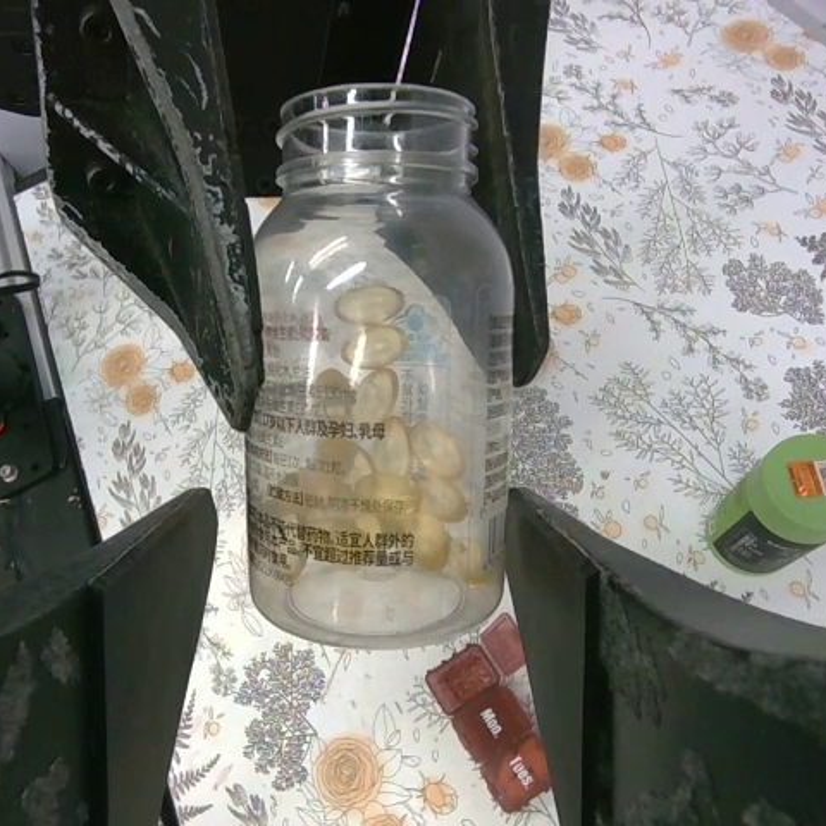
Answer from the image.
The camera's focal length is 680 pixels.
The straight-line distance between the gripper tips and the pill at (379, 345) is 5cm.
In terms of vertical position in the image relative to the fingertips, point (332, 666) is further down.
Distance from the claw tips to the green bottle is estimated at 28cm.
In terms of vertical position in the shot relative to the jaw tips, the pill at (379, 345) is further up.
